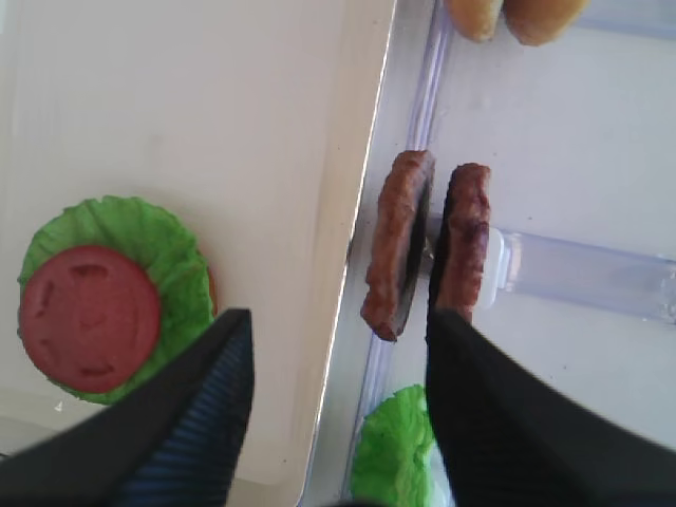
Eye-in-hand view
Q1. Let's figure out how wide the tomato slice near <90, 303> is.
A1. 3.2 in

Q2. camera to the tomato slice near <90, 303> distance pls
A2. 11.5 in

